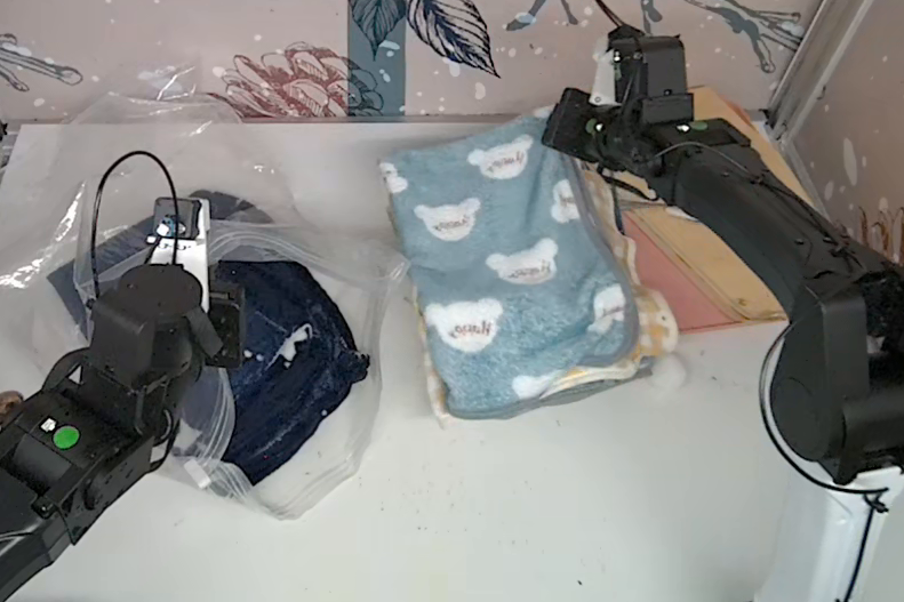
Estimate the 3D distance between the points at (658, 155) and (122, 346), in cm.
46.5
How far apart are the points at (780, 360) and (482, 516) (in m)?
0.410
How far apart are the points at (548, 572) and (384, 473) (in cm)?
19.0
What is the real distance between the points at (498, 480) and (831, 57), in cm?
76.2
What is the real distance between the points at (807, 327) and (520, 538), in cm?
43.8
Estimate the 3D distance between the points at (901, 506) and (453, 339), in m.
0.383
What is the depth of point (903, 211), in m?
1.019
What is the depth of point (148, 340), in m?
0.540
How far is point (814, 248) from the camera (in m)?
0.576
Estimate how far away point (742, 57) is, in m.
1.226
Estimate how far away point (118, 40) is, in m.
1.178
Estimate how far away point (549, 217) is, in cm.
91.4
